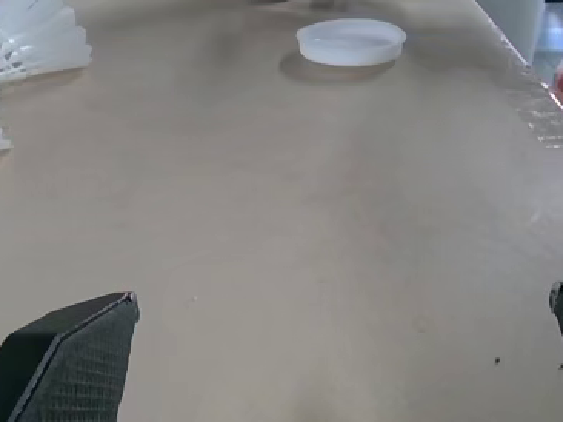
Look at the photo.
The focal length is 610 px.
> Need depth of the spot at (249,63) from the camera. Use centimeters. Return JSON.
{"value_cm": 38.4}
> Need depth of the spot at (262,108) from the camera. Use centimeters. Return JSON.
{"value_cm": 32.9}
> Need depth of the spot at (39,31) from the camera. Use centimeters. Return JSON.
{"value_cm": 37.1}
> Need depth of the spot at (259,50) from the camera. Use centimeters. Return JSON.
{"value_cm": 40.5}
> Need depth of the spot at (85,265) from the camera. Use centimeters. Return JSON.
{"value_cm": 22.3}
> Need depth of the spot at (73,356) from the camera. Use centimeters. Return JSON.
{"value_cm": 7.5}
